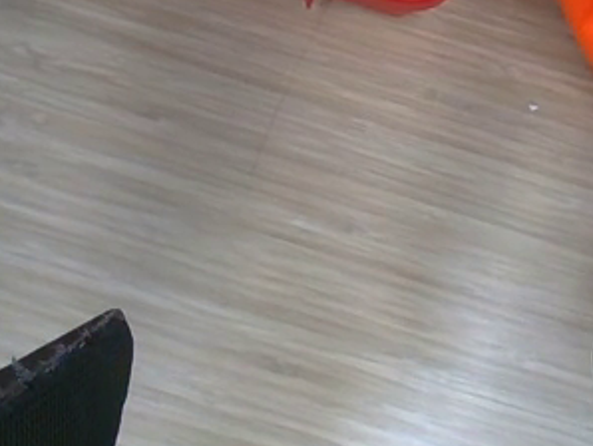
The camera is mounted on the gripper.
the point at [102, 335] observed depth: 141 mm.
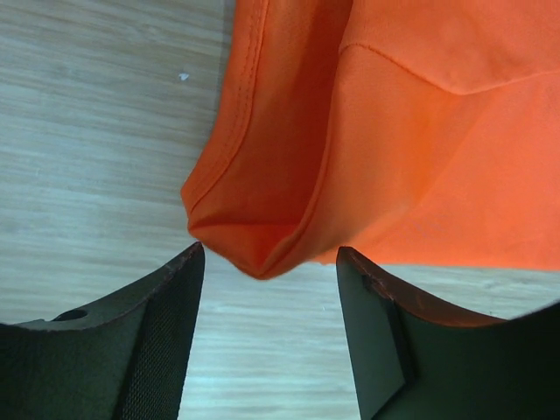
the point at [444, 170] observed depth: 175 mm.
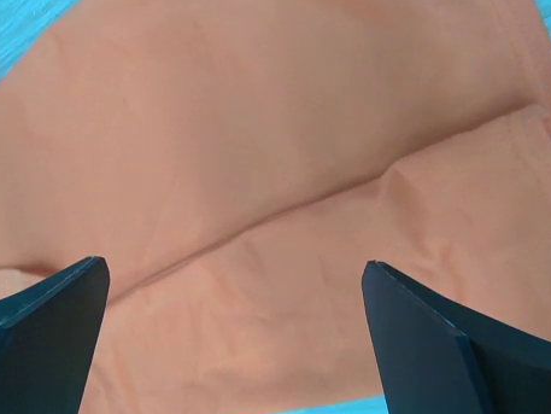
the point at [253, 123] observed depth: 291 mm.
